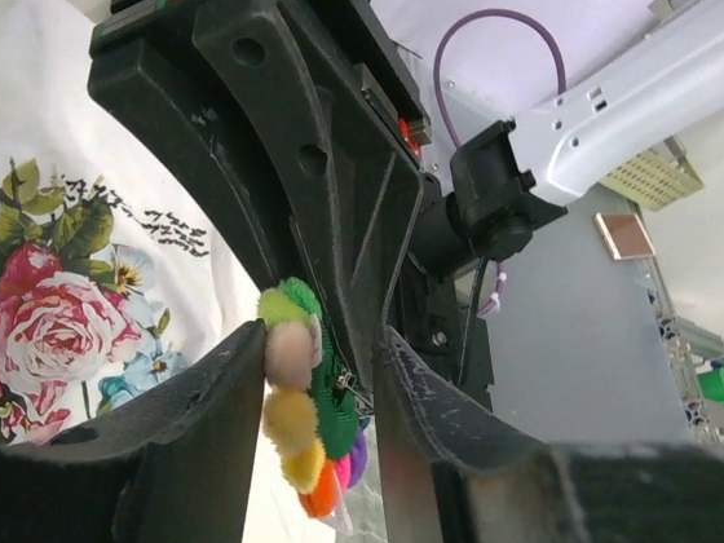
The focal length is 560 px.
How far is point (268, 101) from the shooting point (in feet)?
0.455

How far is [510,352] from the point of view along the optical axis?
557mm

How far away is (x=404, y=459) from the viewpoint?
0.082m

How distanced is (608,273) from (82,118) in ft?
2.197

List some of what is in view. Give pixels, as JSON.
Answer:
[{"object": "brooch", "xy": [312, 397]}]

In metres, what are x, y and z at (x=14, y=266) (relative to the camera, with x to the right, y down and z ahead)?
(-0.196, -0.003, 0.305)

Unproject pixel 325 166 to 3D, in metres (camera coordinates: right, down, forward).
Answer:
(-0.010, -0.029, 0.152)

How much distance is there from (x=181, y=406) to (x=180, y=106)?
0.091 m

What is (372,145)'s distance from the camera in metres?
0.179

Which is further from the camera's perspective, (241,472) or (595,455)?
(241,472)

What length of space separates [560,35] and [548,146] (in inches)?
14.05

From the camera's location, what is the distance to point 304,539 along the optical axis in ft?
1.122

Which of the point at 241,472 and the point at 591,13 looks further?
the point at 591,13

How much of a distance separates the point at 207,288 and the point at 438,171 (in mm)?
325

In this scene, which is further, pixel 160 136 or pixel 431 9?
pixel 431 9

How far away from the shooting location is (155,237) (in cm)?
36.7

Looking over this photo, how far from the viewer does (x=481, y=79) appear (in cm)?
72.7

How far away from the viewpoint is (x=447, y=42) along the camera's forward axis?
67.3 centimetres
